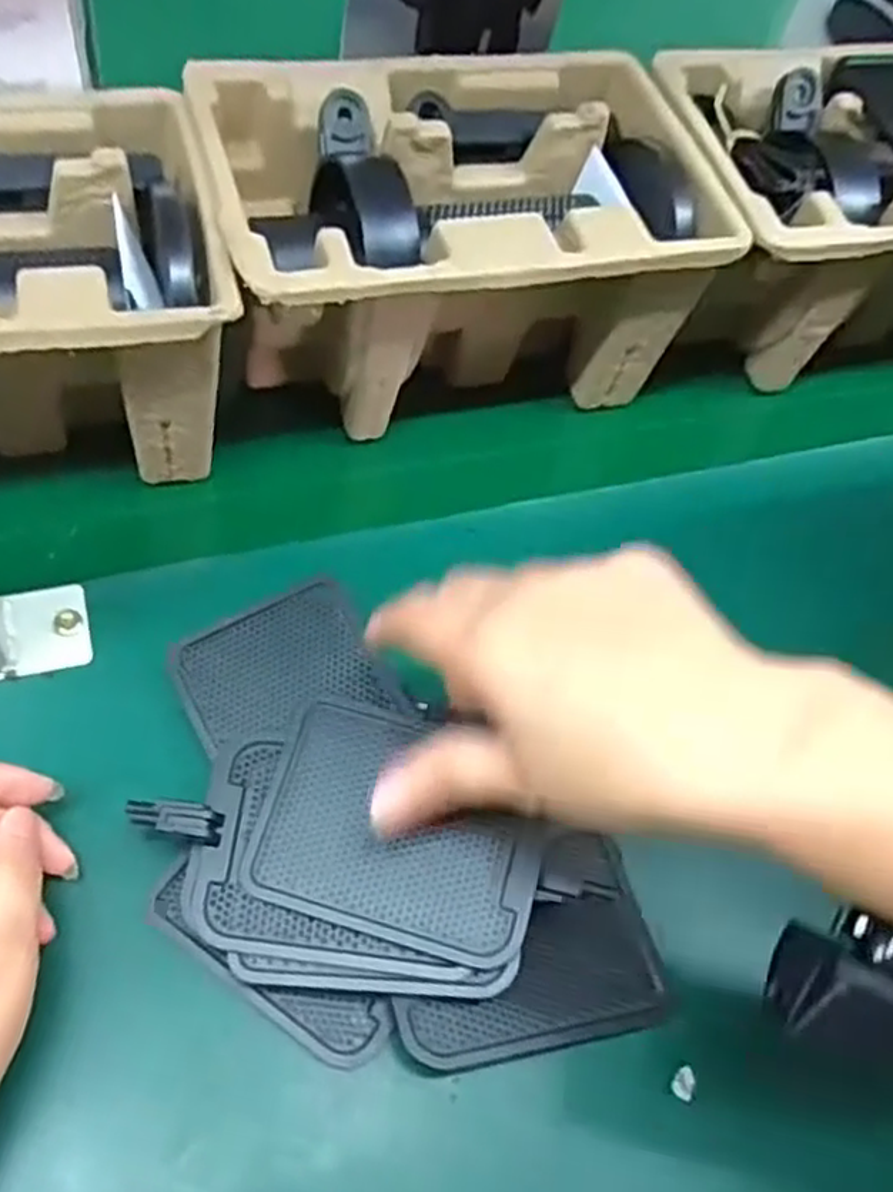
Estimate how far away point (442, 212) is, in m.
0.405
